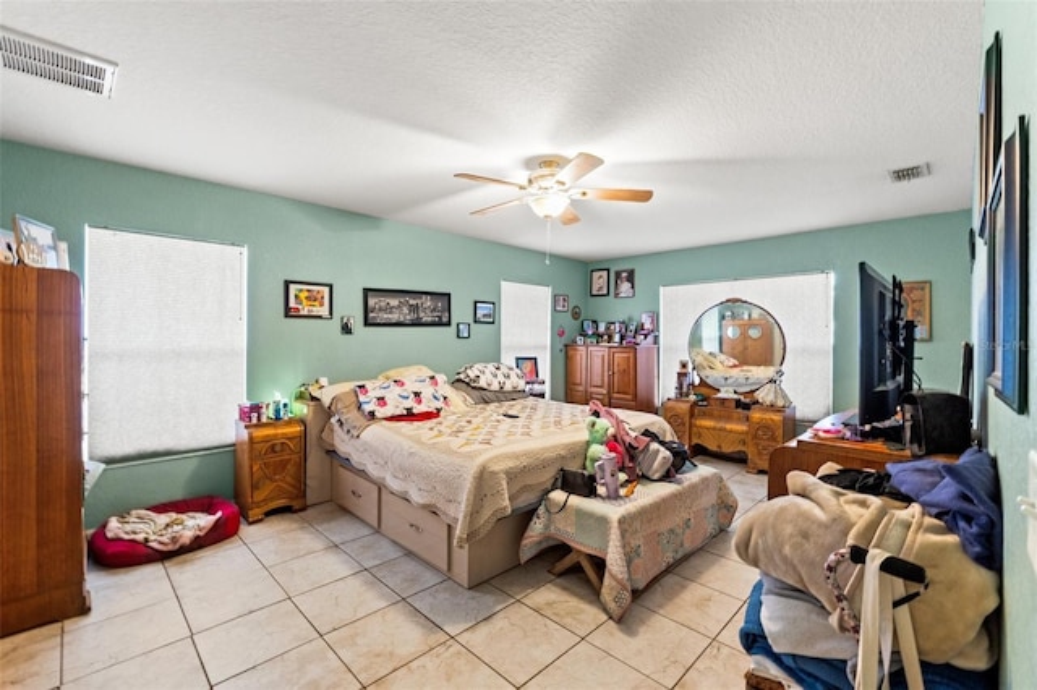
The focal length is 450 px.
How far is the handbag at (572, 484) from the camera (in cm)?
257.2
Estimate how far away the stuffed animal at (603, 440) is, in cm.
285.9
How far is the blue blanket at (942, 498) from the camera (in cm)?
88.1
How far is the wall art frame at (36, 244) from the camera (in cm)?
238.3
